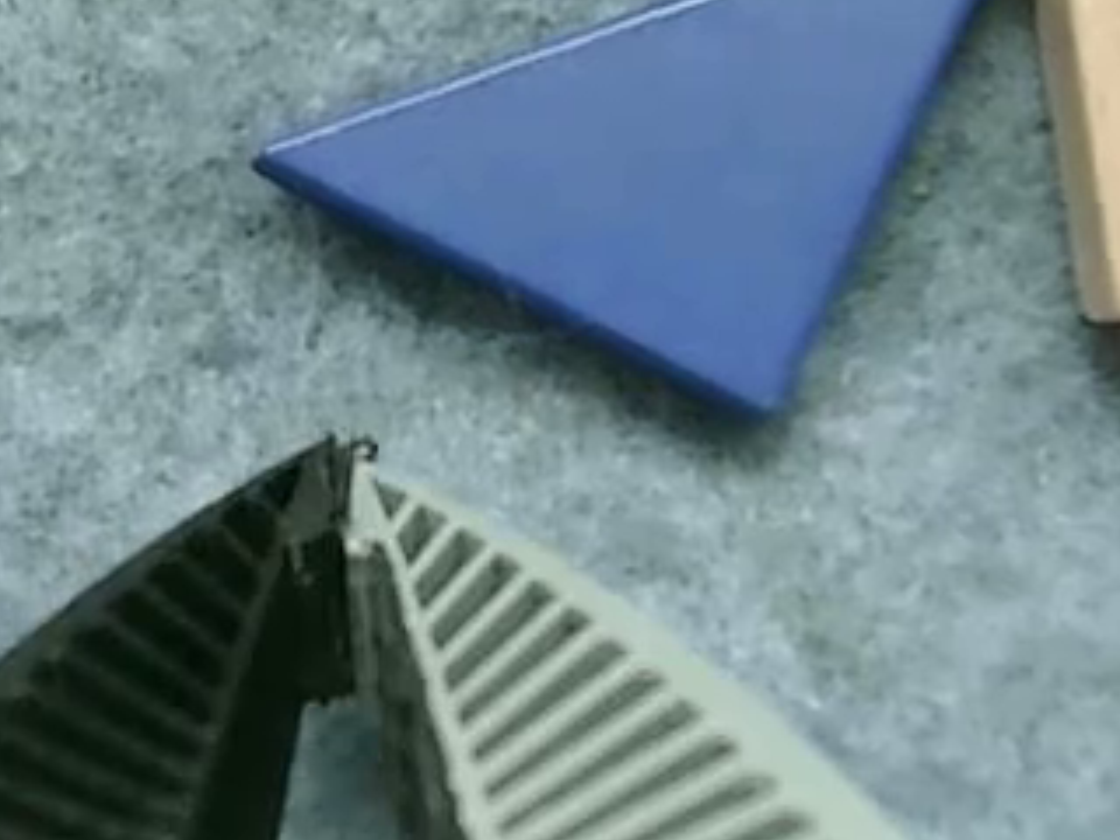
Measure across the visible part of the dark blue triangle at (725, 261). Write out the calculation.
Physical span ~ 3.3 cm
Opposite edges: (637, 17), (779, 408)
Apparent span = sqrt((779 - 637)**2 + (408 - 17)**2) = 416 px
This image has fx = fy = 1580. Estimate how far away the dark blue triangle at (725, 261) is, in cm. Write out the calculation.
Distance from the camera = focal length * physical span / apparent span = 1580 * 3.3 / 416 = 12.5 cm
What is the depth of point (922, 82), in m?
0.124
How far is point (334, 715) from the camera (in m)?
0.128
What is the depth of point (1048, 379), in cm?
12.9
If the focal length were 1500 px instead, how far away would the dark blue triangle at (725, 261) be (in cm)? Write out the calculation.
Distance from the camera = focal length * physical span / apparent span = 1500 * 3.3 / 416 = 11.9 cm
